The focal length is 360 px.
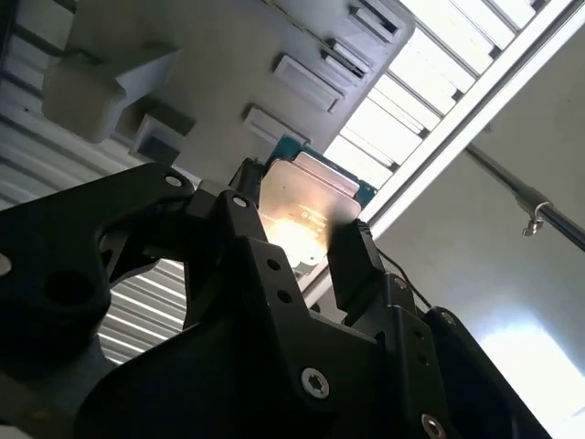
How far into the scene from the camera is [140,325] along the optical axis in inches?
17.59

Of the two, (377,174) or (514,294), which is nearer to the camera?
(377,174)

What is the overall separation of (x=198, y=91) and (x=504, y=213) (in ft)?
4.512

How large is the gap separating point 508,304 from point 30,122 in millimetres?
1827

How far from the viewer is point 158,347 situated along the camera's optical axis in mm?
66

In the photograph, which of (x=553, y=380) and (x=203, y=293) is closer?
(x=203, y=293)

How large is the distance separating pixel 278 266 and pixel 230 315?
0.052 feet

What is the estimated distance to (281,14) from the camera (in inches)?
10.45

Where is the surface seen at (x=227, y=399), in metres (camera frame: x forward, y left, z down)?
(0.062, 0.011, 0.031)

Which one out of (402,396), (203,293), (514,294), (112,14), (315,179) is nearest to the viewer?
(402,396)

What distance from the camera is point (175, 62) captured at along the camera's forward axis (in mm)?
283

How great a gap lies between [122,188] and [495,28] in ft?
1.018

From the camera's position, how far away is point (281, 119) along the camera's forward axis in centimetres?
30.6

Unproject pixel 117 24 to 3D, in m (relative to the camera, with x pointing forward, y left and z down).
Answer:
(0.269, 0.131, -0.146)

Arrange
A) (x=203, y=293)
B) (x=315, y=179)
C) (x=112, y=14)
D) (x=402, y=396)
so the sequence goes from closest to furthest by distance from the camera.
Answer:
(x=402, y=396), (x=203, y=293), (x=315, y=179), (x=112, y=14)

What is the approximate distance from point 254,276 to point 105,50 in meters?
0.280

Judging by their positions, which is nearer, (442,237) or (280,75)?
(280,75)

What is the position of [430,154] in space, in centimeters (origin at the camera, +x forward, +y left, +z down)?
(33.5, -12.8, -6.0)

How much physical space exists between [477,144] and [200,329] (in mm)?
1329

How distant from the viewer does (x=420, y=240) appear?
1420 mm

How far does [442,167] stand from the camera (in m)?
0.337

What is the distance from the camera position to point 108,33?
271mm

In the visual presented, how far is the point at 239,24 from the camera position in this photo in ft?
0.883
